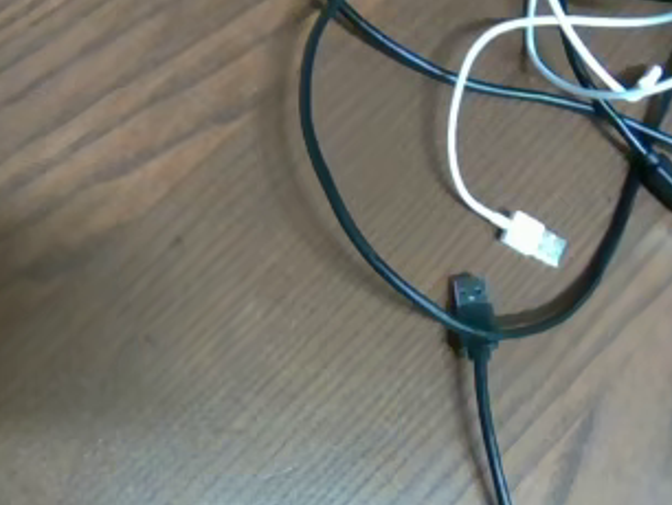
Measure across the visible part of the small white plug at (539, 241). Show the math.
Real size ≈ 2.6 cm
Edge pixels: (509, 226), (562, 252)
Apparent size = sqrt((562 - 509)^2 + (252 - 226)^2) = 59 px
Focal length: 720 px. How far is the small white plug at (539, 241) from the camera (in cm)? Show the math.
Distance = focal length * real size / apparent size = 720 * 2.6 / 59 = 31.7 cm
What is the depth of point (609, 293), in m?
0.30
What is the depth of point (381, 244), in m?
0.28
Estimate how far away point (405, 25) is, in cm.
30.2
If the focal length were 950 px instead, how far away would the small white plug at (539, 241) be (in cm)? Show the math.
Distance = focal length * real size / apparent size = 950 * 2.6 / 59 = 41.9 cm
